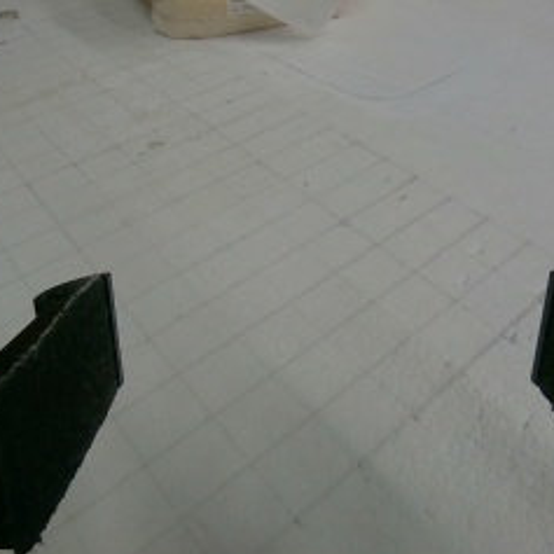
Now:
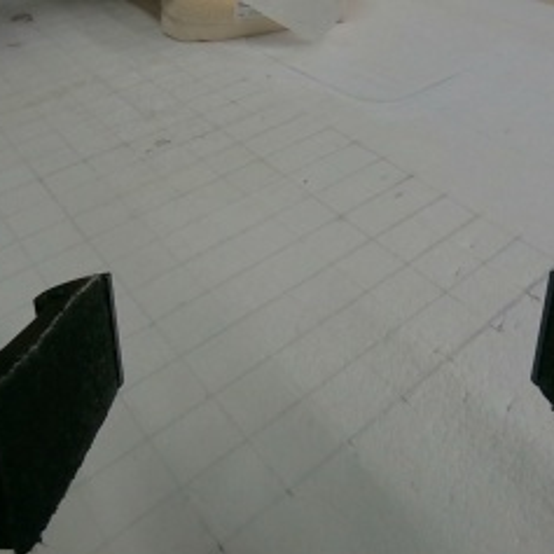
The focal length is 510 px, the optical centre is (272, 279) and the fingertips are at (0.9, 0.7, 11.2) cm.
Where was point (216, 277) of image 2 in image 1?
[214, 287]
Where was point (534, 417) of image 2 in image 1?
[551, 434]
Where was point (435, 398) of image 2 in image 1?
[449, 416]
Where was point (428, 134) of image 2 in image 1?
[432, 134]
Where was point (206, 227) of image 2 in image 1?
[203, 234]
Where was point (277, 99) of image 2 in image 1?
[273, 98]
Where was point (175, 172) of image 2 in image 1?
[170, 176]
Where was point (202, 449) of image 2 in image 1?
[203, 475]
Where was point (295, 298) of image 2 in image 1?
[299, 309]
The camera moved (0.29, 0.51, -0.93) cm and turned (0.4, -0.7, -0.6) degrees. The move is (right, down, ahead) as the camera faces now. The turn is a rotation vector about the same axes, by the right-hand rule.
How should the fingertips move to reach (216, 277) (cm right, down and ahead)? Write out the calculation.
Same point in image 1: (214, 287)
Lens distortion: small
With the camera's turn undone = (214, 287) rotated by (-0.4, 0.7, 0.6) degrees = (220, 290)
Parallax in y = 290 − 277 = 13 px
Pixels from centre = 290 − 279 = 11 px
Depth = (focal length × move down − pixels from centre × move ahead) ÷ parallax = (510 × 0.51 − 11 × (-0.93)) ÷ 13 = (260.1 − (-10.23)) ÷ 13 = 270.33 ÷ 13 = 20.8 cm
Right of the camera = (x − centre x) × depth ÷ focal length = (216 − 272) × 20.8 ÷ 510 = -2.3 cm
Down from the camera = (y − centre y) × depth ÷ focal length = (277 − 279) × 20.8 ÷ 510 = -0.1 cm
From the fingertips = (right, down, depth) − fingertips = (-2.3, -0.1, 20.8) − (0.9, 0.7, 11.2) = (-3.2, -0.8, 9.6) cm
Between the fingers? no
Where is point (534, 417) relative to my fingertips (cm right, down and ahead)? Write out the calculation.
Same point in image 1: (551, 434)
Lens distortion: small
With the camera's turn undone = (551, 434) rotated by (-0.4, 0.7, 0.6) degrees = (558, 442)
Parallax in y = 442 − 417 = 25 px
Pixels from centre = 442 − 279 = 163 px
Depth = (focal length × move down − pixels from centre × move ahead) ÷ parallax = (510 × 0.51 − 163 × (-0.93)) ÷ 25 = (260.1 − (-151.59)) ÷ 25 = 411.69 ÷ 25 = 16.5 cm
Right of the camera = (x − centre x) × depth ÷ focal length = (534 − 272) × 16.5 ÷ 510 = 8.5 cm
Down from the camera = (y − centre y) × depth ÷ focal length = (417 − 279) × 16.5 ÷ 510 = 4.5 cm
From the fingertips = (right, down, depth) − fingertips = (8.5, 4.5, 16.5) − (0.9, 0.7, 11.2) = (7.6, 3.8, 5.3) cm
Between the fingers? no
